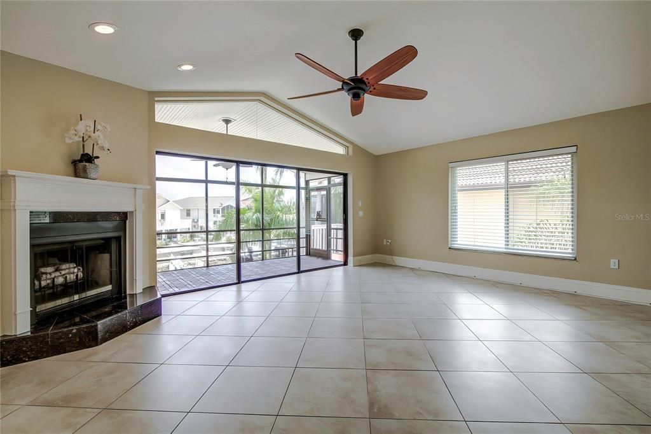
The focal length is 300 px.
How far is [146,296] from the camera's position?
349 cm

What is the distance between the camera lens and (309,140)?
5.95 meters

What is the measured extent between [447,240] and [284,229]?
3.20 metres

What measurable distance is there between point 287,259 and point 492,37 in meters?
4.82

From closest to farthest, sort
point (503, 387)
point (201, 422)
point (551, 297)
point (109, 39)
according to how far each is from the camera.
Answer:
point (201, 422) < point (503, 387) < point (109, 39) < point (551, 297)

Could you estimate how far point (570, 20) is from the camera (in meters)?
2.80

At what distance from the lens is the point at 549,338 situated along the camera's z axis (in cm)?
285

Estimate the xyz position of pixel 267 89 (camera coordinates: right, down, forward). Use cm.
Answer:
(-94, -206, 477)

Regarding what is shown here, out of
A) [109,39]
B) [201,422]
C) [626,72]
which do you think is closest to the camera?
[201,422]

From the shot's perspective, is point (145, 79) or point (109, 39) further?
point (145, 79)

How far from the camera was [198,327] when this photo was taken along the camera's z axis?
3172 millimetres

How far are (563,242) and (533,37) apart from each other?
3.04 meters

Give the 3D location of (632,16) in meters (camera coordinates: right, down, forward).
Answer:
(2.83, -1.84, 2.72)

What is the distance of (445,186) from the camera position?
19.0 feet

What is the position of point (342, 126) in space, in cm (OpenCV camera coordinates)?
(34, -178, 580)

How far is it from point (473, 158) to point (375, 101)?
2.18 m

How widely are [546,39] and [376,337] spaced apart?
3.50 meters

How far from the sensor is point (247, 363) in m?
2.42

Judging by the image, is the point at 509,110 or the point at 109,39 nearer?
the point at 109,39

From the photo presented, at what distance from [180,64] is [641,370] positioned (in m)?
5.13

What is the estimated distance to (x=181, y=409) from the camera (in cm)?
185

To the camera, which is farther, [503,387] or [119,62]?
[119,62]

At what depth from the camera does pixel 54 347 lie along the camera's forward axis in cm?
256
